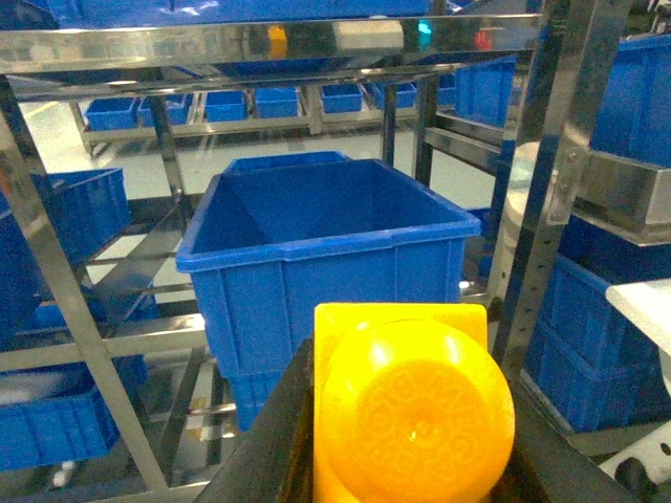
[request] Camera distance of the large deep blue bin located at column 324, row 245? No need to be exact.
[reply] It's roughly 0.46 metres from the lens.
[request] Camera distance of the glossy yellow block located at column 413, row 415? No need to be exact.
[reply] It's roughly 0.06 metres from the lens.
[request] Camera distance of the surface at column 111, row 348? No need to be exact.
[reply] It's roughly 0.64 metres from the lens.
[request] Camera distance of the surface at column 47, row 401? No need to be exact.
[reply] It's roughly 0.86 metres from the lens.
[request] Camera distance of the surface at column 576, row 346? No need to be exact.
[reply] It's roughly 0.79 metres from the lens.
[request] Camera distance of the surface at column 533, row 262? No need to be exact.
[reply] It's roughly 0.72 metres from the lens.
